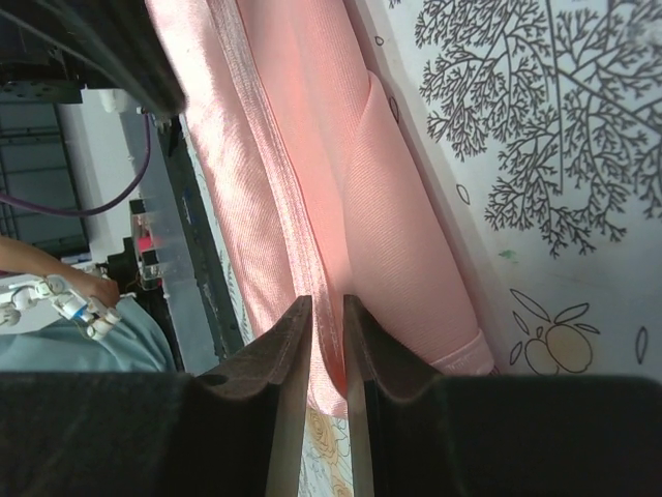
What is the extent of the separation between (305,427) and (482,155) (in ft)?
0.64

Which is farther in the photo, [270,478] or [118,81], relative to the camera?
[118,81]

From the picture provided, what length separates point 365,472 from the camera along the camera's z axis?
6.9cm

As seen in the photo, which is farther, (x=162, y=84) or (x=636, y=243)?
(x=162, y=84)

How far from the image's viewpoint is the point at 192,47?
196 mm

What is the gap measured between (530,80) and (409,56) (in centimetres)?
3.6

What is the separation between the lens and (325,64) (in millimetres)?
118

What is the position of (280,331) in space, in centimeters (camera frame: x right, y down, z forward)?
(-1.3, 2.0, 10.5)

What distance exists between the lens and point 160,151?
0.48 meters

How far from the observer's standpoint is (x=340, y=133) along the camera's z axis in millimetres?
119

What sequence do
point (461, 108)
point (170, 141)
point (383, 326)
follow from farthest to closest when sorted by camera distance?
point (170, 141)
point (383, 326)
point (461, 108)

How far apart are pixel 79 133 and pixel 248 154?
238.8cm

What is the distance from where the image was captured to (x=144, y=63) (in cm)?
13.2

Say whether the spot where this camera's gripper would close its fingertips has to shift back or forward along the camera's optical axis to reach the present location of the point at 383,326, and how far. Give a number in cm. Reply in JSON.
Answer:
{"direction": "back", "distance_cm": 3.4}

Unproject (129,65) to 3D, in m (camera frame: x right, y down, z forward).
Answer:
(-0.065, -0.060, 0.130)

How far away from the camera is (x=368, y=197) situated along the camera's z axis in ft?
0.35

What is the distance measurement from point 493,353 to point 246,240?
0.14m

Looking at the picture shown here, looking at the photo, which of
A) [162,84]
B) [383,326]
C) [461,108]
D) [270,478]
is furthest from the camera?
[162,84]

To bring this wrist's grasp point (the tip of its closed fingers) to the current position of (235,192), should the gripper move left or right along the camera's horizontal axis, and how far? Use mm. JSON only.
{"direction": "left", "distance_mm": 48}

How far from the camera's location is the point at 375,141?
10.7 centimetres

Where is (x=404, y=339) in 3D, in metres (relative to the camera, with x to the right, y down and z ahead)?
(0.019, 0.023, 0.108)

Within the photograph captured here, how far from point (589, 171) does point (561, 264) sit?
0.062 ft

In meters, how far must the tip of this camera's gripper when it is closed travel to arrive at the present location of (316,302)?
0.01

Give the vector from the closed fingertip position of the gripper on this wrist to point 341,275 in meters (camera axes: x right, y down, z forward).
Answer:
(0.005, -0.011, -0.002)

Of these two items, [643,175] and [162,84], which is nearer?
[643,175]

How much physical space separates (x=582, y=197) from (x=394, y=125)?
0.168 feet

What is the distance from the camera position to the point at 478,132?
9.1 cm
